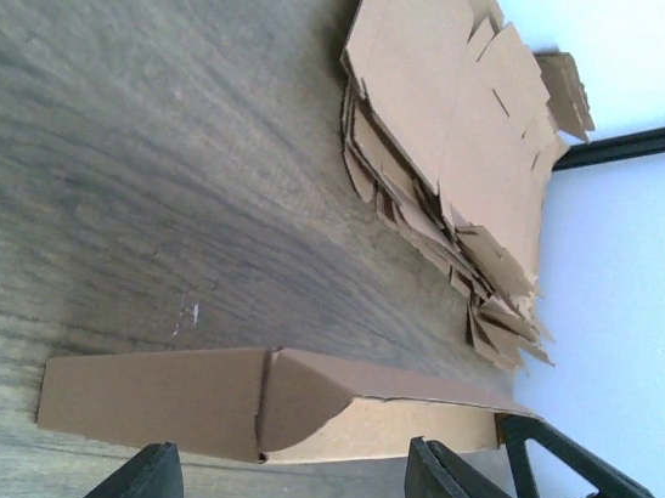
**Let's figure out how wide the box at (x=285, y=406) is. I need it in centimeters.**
2.9

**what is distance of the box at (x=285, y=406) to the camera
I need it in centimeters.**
12.1

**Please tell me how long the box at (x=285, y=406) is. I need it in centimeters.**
24.2

